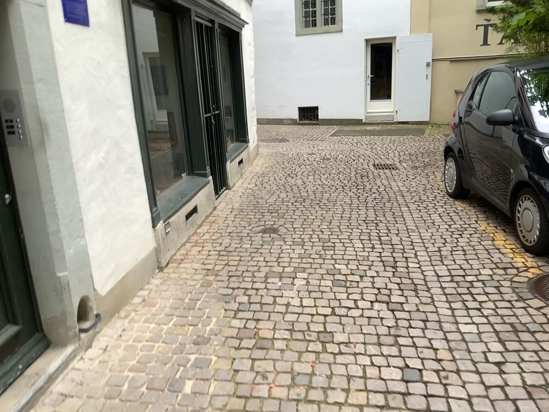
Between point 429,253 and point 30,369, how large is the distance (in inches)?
121

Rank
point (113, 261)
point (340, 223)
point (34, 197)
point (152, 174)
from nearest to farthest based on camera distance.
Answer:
point (34, 197) < point (113, 261) < point (152, 174) < point (340, 223)

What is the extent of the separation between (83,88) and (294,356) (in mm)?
1978

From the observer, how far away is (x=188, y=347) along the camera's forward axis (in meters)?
2.67

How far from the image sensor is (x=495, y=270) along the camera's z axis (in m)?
3.51

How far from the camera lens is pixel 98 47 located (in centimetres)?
287

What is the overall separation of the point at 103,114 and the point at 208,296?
1.44 m

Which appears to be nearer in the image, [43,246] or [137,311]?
[43,246]

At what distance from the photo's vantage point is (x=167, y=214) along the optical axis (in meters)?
4.02

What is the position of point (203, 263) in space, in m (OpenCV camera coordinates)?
(-0.56, 0.49, 3.87)

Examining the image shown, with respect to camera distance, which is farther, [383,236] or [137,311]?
[383,236]

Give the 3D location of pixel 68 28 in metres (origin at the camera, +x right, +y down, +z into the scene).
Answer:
(-1.12, -0.99, 2.53)

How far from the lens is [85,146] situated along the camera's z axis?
8.85ft

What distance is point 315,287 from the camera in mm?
3379

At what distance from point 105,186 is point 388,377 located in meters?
2.02

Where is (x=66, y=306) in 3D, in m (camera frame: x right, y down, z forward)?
(-1.12, 0.56, 2.52)

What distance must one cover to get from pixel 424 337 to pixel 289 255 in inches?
61.5

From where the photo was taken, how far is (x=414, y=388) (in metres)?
2.25

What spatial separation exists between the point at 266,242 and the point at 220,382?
2.09 m

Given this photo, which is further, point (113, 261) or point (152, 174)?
point (152, 174)

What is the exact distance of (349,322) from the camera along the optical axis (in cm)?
288

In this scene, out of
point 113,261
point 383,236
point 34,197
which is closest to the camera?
point 34,197

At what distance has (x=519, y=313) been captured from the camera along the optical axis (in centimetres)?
287
